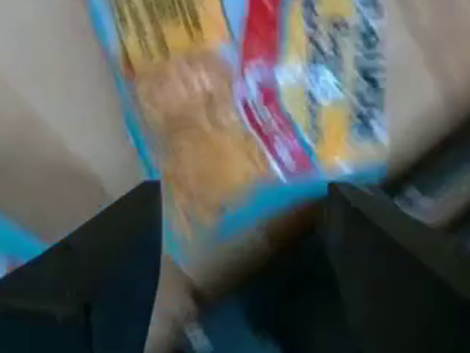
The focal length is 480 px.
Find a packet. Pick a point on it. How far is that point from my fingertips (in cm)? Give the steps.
Where the fingertips would meet: at (250, 204), depth ≈ 10.9 cm
Packet: at (237, 12), depth ≈ 16.2 cm
Forward = object depth - fingertip depth = 16.2 - 10.9 = 5.3 cm
Right of the fingertips ≈ 0.1 cm
Down from the fingertips ≈ -5.5 cm
Straight-line distance = sqrt(forward^2 + right^2 + down^2) = sqrt(5.3^2 + 0.1^2 + (-5.5)^2) = 7.6 cm
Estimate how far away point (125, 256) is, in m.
0.071
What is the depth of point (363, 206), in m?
0.091
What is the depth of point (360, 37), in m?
0.179
